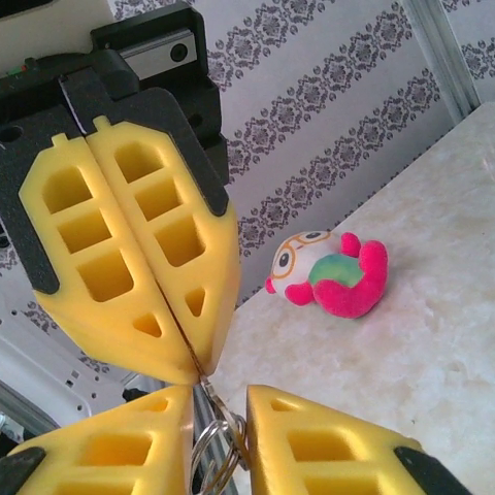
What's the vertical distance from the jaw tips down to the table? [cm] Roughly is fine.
31
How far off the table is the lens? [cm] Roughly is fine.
37
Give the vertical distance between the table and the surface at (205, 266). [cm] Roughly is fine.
33
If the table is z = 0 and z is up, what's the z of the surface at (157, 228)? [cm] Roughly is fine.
35
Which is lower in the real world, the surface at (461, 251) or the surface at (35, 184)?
surface at (461, 251)
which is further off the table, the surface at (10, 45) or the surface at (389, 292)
surface at (10, 45)
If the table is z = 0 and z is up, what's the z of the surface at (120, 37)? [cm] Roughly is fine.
39
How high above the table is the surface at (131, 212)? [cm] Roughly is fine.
35
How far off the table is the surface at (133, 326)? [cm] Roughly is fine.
34
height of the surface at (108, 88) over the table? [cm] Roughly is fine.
38
